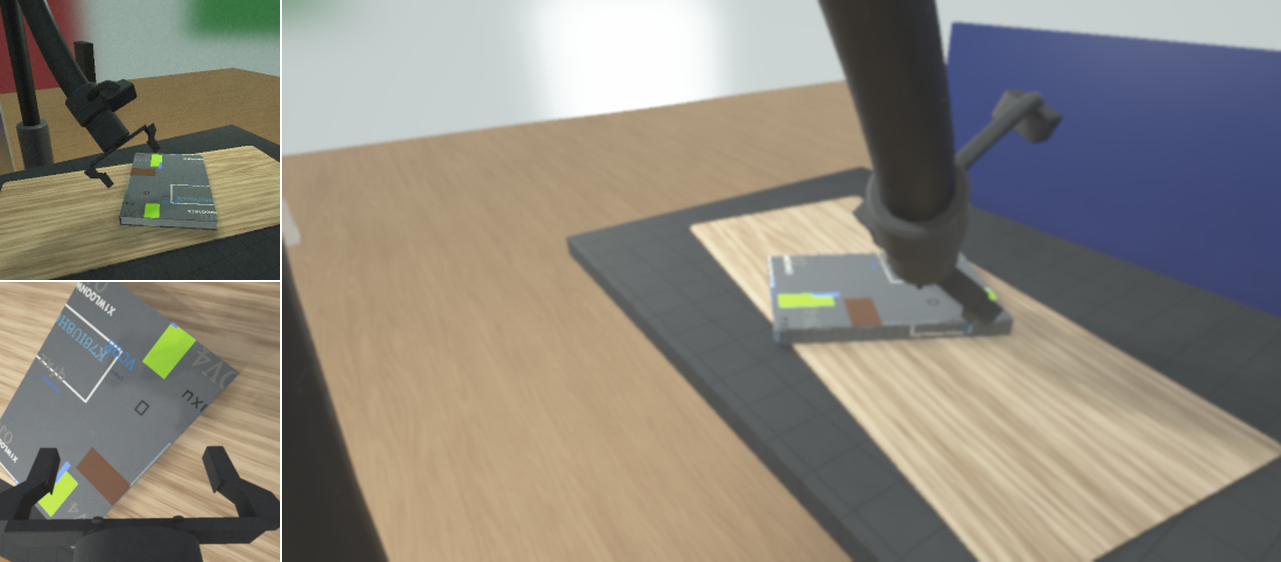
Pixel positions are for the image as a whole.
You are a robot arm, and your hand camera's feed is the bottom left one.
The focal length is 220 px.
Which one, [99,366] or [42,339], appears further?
[42,339]

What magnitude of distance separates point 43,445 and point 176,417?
0.444 feet

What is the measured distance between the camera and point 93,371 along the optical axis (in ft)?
0.62

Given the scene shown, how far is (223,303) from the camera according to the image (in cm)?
17.2

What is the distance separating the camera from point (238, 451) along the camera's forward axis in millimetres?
180

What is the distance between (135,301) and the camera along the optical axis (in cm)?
17.2

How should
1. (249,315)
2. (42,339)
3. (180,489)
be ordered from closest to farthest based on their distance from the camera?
(249,315) < (180,489) < (42,339)

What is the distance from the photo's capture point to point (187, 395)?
0.17m

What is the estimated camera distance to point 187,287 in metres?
0.18

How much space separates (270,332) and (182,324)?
64mm

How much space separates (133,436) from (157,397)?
0.04 m

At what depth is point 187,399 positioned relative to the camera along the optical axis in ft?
0.56

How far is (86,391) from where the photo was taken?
0.630 ft

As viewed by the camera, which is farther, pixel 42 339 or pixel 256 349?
pixel 42 339

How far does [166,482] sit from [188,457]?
0.03 meters

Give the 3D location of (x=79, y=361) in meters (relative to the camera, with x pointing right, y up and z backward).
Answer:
(-0.055, 0.054, -0.191)

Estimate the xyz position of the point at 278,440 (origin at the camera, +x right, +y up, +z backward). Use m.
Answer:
(0.104, -0.014, -0.172)
